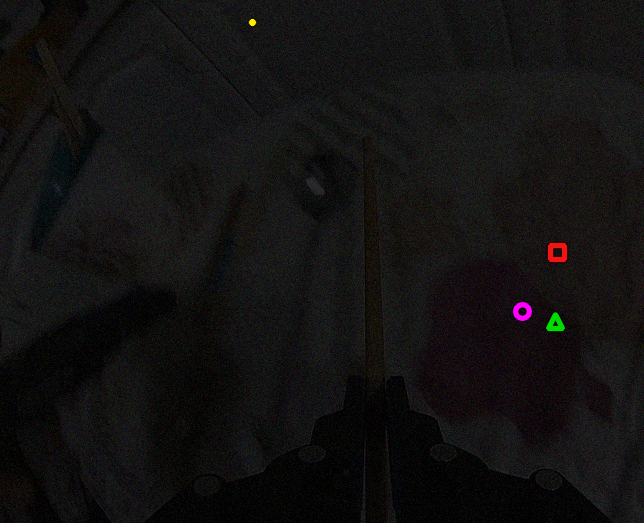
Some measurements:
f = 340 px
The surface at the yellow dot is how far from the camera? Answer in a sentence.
The surface at the yellow dot appears at a camera distance of 0.403 m.

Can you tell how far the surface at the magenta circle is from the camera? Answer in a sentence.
From where the picture was taken, the surface at the magenta circle is about 0.128 m away.

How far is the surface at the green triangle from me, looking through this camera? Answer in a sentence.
The surface at the green triangle sits 0.118 m from the camera.

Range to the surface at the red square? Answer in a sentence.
The range from the camera to the surface at the red square is 0.129 m.

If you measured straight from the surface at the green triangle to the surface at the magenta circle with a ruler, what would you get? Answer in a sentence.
Between the surface at the green triangle and the surface at the magenta circle, the distance is 0.016 m.

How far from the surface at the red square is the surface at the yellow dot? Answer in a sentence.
The straight-line distance between the surface at the yellow dot and the surface at the red square is 0.494 m.

